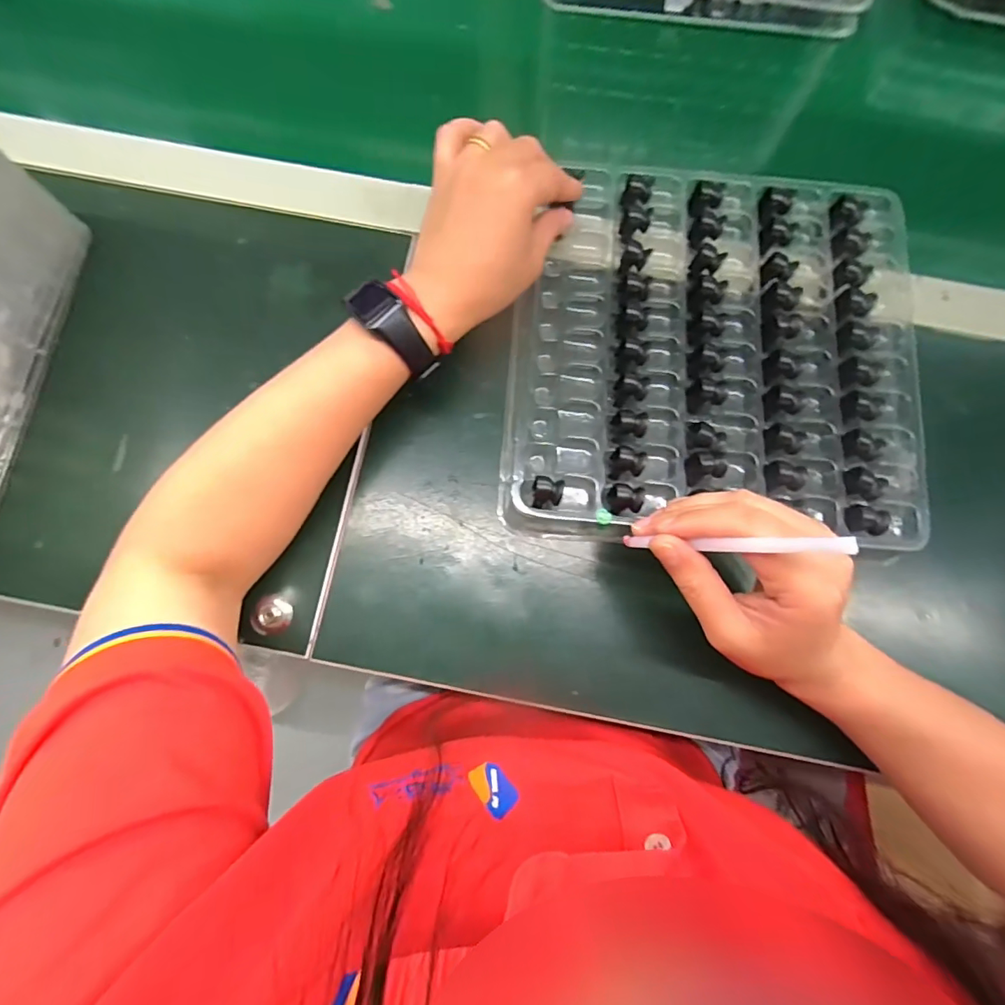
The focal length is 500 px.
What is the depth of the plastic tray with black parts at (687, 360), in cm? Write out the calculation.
Edges: (509, 360), (917, 360)
Physical size ≈ 26.7 cm
Apparent size = 917 - 509 = 408 px
Depth = focal length × physical size / apparent size = 500 × 26.7 / 408 = 32.7 cm
